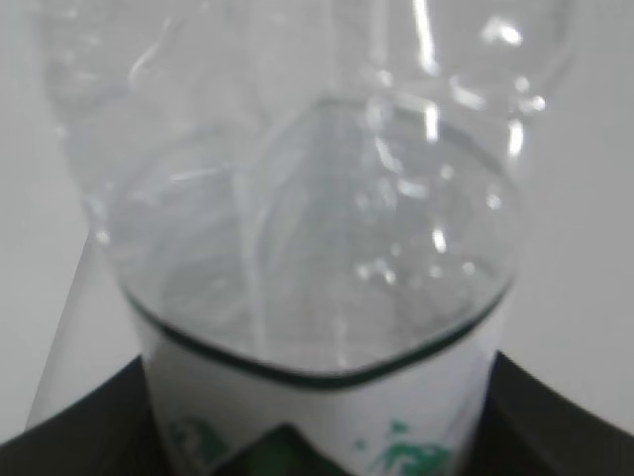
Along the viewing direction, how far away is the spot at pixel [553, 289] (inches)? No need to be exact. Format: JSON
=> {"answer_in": 17}
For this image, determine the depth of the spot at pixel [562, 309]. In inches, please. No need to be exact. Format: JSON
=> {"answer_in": 16}
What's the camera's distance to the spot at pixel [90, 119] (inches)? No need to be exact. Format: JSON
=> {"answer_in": 20}
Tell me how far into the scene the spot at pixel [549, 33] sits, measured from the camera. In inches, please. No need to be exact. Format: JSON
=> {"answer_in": 19}
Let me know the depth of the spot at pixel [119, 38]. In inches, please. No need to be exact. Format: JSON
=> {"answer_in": 19}
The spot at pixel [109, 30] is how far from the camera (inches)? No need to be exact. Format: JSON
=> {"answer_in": 19}
